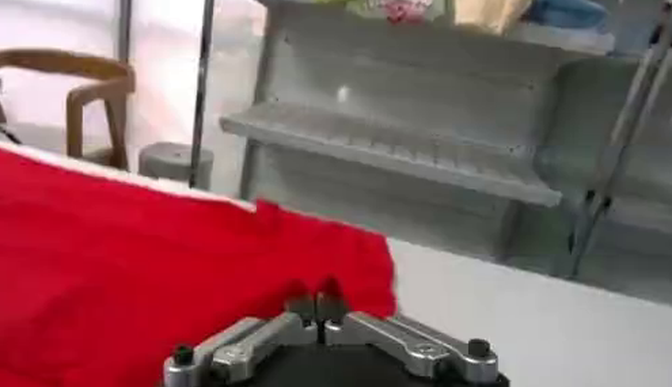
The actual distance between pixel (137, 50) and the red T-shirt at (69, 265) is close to 1755 mm.
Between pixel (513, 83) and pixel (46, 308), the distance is 1399 mm.
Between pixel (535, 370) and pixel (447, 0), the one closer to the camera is pixel (535, 370).
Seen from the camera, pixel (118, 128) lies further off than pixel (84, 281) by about 1224 mm.
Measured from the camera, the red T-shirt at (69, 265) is 327 mm away.
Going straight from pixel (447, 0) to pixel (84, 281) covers 998 mm.
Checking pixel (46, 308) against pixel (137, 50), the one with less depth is pixel (46, 308).
